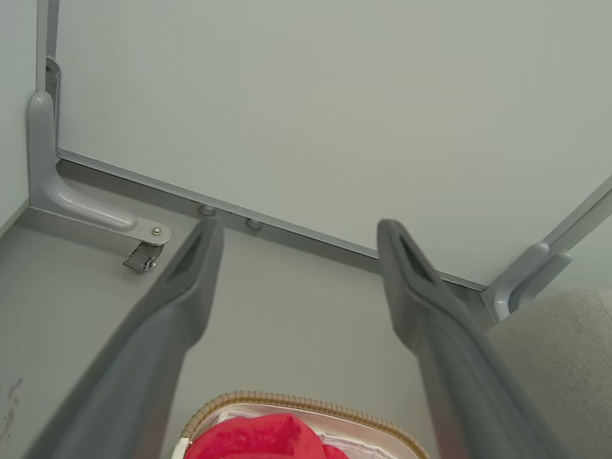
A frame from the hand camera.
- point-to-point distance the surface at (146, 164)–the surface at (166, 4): 10.7 in
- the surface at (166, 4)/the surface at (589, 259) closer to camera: the surface at (166, 4)
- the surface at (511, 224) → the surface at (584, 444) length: 17.0 in
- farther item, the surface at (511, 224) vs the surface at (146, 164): the surface at (511, 224)
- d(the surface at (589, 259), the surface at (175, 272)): 39.7 in
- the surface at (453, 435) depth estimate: 2.5 in
